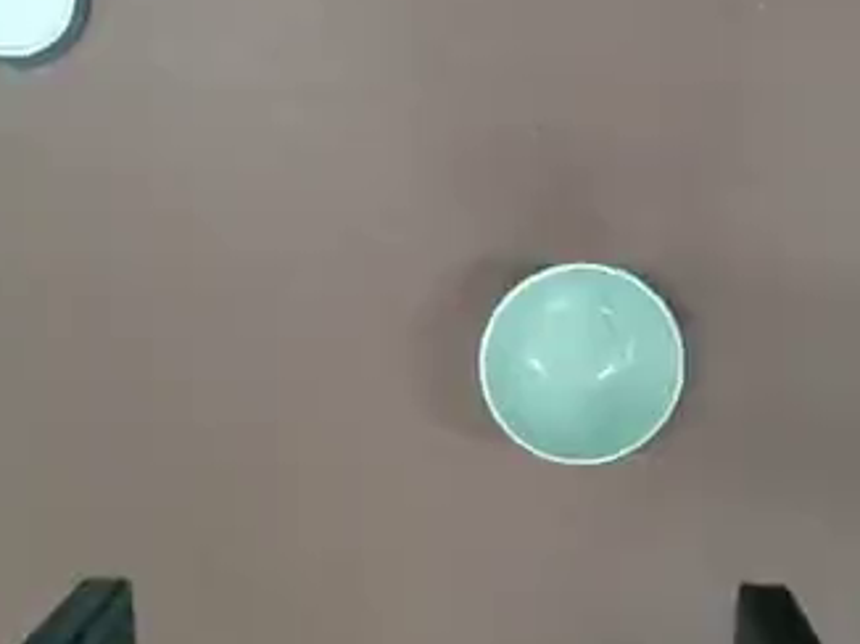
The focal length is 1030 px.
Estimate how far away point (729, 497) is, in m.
0.665
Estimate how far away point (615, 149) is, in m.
0.642
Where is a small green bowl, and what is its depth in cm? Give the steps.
Position in the image: (581, 352)
Edges: (481, 365), (684, 365)
Size in the image = 684 − 481 = 203 px
Actual size ≈ 12.2 cm
Depth = focal length × actual size ÷ size in the image = 1030 × 12.2 ÷ 203 = 61.9 cm
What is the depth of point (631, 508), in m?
0.666
